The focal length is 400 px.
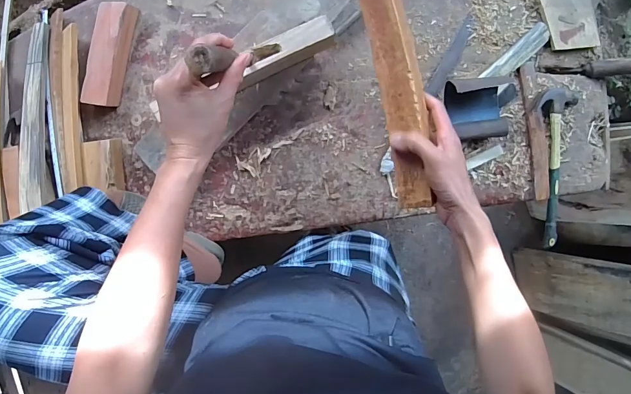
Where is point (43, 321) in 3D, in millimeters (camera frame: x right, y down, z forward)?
(-236, 107, 275)

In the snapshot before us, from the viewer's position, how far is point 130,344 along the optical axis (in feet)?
0.910

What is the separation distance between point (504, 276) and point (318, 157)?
34.0cm

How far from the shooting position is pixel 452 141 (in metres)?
0.418

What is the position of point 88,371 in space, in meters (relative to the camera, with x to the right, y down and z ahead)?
(-0.170, 0.132, 0.245)

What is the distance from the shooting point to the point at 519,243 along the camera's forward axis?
1.233 meters

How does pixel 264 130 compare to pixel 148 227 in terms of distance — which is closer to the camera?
pixel 148 227

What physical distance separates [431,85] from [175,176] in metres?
0.419

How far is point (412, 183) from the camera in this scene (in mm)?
432

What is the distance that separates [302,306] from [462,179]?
20.8 centimetres

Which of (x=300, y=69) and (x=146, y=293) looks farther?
(x=300, y=69)

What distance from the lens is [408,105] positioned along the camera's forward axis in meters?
0.409

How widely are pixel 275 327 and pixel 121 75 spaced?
0.501 meters

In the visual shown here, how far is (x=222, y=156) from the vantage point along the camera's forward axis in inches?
24.30

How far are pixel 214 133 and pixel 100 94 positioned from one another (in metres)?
0.338

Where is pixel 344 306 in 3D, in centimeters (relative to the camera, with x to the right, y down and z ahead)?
(2.9, 10.3, 37.0)

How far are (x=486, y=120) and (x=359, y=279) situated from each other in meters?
0.322

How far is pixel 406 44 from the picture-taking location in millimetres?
399

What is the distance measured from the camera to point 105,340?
27.1 cm

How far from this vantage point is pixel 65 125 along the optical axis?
58.3cm
